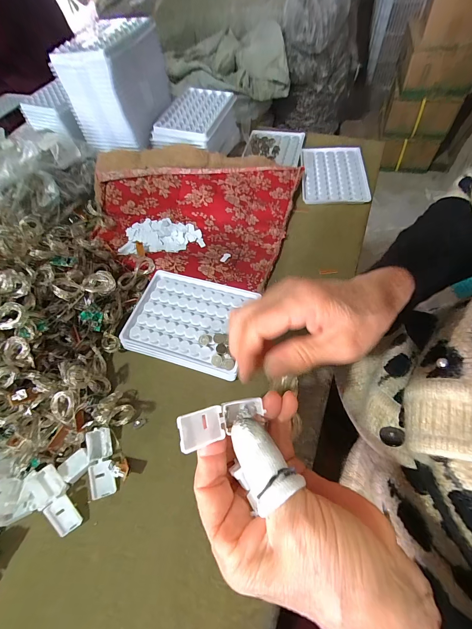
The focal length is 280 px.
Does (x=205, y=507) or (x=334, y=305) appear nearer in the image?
(x=205, y=507)

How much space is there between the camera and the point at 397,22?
1823 mm

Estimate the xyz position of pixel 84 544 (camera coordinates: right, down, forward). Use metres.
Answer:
(-0.124, 0.188, 0.229)

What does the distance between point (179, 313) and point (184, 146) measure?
10.44 inches

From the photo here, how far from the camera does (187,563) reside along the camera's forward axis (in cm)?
21.1

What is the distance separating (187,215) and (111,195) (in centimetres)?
11.5

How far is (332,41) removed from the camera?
1.245 metres

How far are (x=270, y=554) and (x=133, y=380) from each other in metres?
0.206

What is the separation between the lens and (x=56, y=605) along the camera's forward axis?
0.212 m

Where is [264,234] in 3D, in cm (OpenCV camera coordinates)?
(3.7, -10.6, 37.1)

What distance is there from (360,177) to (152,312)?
0.368m

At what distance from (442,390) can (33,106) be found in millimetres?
693

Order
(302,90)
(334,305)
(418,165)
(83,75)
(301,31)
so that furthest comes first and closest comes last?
(418,165), (302,90), (301,31), (83,75), (334,305)

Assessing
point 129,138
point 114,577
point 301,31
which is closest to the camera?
point 114,577

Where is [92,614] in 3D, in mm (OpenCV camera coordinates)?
(-106, 221, 206)

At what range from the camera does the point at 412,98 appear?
126.5cm

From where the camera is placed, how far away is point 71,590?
0.707 ft

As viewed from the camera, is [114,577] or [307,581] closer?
[307,581]

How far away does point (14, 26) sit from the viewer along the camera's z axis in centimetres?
73.7

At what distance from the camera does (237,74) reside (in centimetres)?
127.7

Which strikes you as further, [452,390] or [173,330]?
[173,330]

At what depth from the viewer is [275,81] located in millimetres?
1266

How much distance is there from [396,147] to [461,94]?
30.7cm
